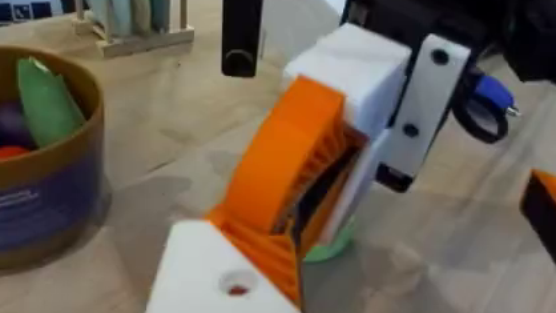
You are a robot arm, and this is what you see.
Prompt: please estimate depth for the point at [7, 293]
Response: Approximately 31.3 cm

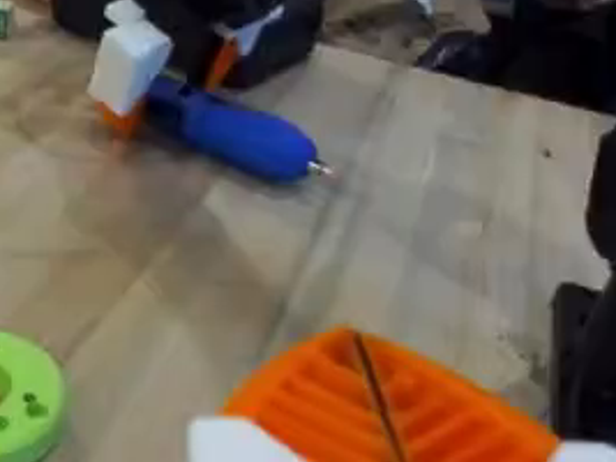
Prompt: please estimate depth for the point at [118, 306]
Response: Approximately 47.2 cm

